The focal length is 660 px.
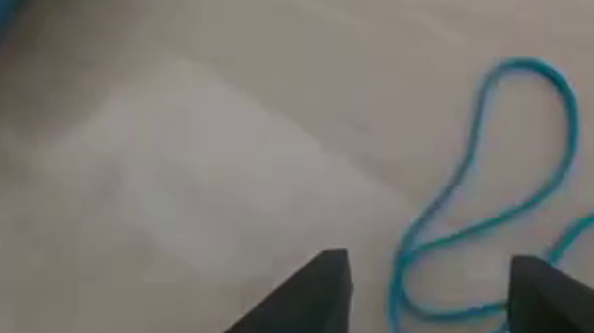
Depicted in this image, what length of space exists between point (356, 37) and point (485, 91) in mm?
39

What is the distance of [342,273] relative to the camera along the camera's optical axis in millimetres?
95

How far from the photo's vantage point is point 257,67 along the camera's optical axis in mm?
184

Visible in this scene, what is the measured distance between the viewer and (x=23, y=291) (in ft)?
0.59

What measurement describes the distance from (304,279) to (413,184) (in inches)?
3.51

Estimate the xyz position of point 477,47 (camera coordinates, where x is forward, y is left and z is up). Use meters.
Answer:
(0.179, -0.051, 0.033)

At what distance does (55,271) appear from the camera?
0.18 m

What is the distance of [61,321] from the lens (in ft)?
0.58

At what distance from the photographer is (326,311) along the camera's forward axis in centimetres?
8.0

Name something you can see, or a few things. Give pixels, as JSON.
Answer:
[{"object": "teal rubber band", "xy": [502, 218]}]

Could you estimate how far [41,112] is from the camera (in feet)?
0.61

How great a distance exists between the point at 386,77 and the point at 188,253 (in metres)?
0.07

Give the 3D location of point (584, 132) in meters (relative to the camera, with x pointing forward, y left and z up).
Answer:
(0.173, -0.080, 0.009)

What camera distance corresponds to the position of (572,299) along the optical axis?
0.268 feet

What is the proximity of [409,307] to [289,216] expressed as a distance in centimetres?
4.0
